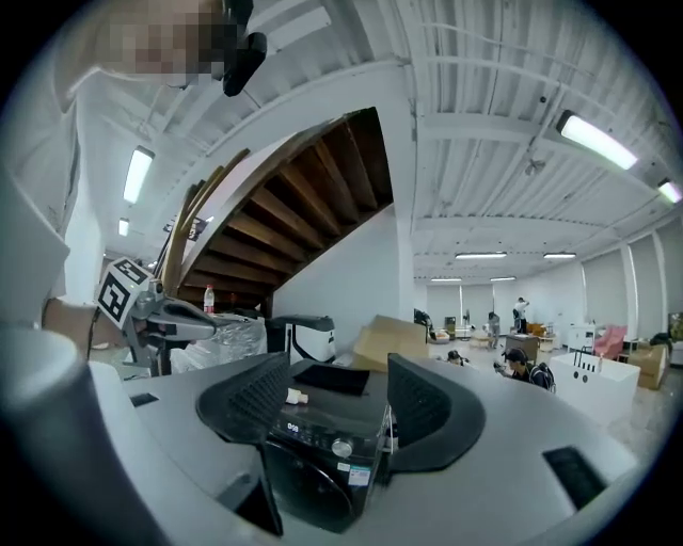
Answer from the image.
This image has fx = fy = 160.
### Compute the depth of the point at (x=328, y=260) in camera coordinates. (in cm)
203.6 cm

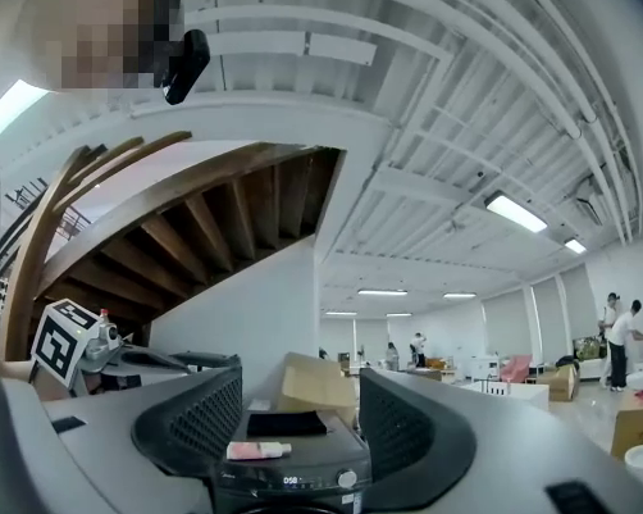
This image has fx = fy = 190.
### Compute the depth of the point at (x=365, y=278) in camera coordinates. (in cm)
409.5 cm

